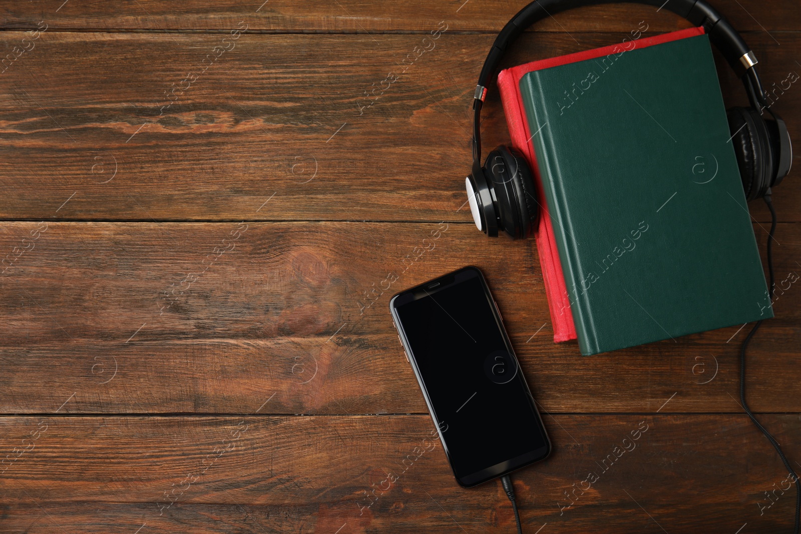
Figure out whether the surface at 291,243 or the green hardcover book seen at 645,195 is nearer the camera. The green hardcover book seen at 645,195 is the nearer one.
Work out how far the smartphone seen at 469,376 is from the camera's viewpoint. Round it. Maybe 18 inches.
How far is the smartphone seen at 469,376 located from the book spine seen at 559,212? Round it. The distance is about 6 inches.
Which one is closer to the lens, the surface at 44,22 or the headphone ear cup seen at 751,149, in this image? the headphone ear cup seen at 751,149
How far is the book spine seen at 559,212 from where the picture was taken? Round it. Approximately 16 inches.
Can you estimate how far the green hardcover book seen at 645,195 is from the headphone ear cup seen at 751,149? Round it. It's about 3 inches.
